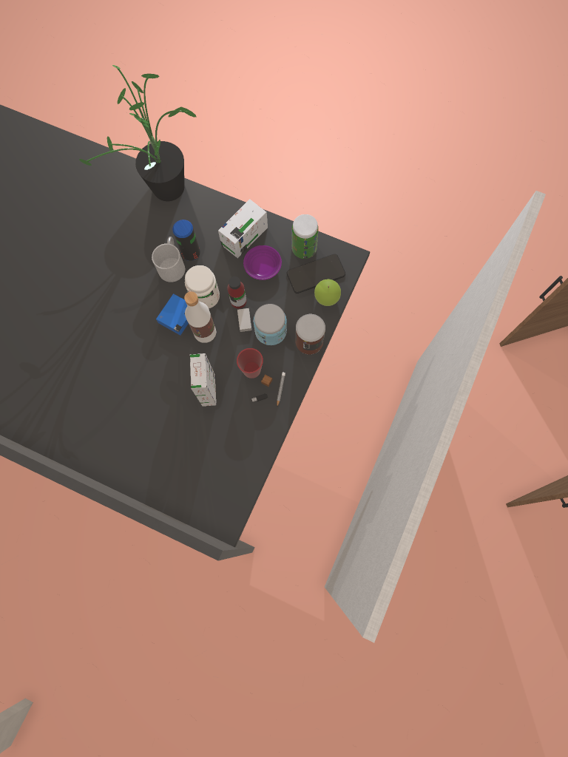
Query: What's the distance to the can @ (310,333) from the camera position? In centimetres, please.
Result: About 145 cm
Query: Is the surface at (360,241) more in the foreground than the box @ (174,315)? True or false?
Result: False
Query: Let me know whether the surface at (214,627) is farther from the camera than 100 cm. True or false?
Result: True
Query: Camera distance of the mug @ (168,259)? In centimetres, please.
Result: About 163 cm
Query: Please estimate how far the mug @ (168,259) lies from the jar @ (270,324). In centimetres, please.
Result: About 38 cm
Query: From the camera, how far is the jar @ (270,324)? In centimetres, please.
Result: About 147 cm
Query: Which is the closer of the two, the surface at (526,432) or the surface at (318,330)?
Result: The surface at (318,330)
